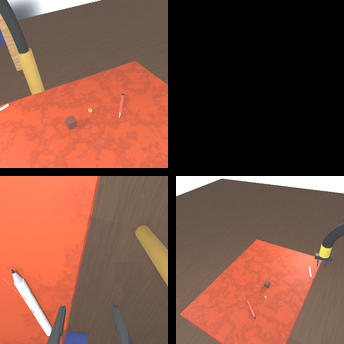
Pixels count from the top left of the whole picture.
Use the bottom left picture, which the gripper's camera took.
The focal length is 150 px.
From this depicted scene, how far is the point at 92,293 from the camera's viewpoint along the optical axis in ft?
4.311

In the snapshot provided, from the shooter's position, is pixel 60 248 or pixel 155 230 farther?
pixel 155 230

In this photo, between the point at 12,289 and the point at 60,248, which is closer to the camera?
the point at 60,248

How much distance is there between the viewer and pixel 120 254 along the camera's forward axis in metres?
1.084

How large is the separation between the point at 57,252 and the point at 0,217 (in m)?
0.053

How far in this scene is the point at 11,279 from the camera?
158 millimetres

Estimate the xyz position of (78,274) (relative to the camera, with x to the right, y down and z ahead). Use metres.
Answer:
(-0.006, 0.015, 0.154)

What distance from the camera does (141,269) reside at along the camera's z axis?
1158 mm

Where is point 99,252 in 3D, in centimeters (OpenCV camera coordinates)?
(10.9, -5.5, 107.4)

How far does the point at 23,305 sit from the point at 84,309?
1.331 m

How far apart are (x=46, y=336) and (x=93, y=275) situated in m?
0.987

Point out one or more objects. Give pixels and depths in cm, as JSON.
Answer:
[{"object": "pen", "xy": [31, 302], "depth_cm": 16.4}]

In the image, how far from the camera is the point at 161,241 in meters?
1.018

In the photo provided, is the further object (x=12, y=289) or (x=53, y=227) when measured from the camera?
(x=12, y=289)

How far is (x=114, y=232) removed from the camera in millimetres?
986

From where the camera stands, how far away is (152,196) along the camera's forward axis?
856mm

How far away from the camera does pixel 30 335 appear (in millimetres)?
219

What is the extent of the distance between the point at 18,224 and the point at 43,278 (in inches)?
2.32
